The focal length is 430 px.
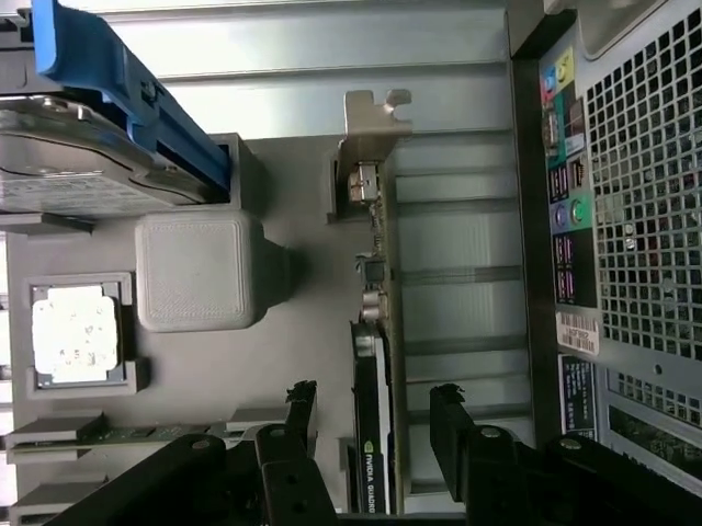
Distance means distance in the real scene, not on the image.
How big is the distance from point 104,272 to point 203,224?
0.170 meters

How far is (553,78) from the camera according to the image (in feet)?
0.715

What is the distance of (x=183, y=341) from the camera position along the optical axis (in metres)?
0.239

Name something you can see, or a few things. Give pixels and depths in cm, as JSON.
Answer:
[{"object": "grey tray", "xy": [297, 330], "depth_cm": 24.1}, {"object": "gpu", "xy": [378, 274], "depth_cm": 17.0}]

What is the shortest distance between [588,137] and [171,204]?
0.191 m

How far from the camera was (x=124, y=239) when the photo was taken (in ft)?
0.781

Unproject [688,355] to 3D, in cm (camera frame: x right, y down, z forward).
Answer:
(11.3, 2.9, 14.3)

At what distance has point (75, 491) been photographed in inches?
8.82

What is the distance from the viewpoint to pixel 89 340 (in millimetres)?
222

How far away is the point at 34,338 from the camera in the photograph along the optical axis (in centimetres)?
22.1

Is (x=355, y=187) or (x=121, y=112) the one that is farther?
(x=355, y=187)

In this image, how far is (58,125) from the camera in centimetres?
10.1

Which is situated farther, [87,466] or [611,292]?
[87,466]

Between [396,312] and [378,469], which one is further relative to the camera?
[396,312]

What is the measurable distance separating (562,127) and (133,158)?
19.3 centimetres

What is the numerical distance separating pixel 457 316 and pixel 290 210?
0.370ft

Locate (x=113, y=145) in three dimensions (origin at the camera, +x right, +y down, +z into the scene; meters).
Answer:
(-0.063, -0.033, 0.115)

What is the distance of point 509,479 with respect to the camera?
0.083 m
